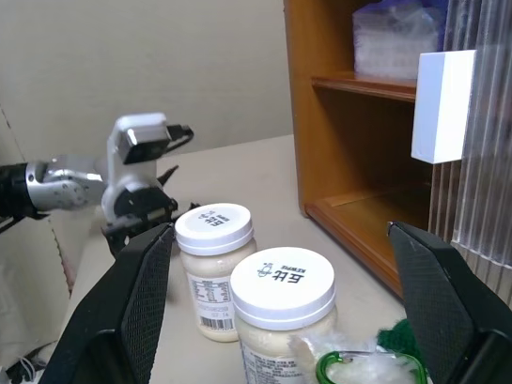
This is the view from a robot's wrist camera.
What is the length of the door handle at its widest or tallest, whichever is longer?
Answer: Approx. 5.4 cm
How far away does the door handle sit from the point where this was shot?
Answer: Approx. 18.2 cm
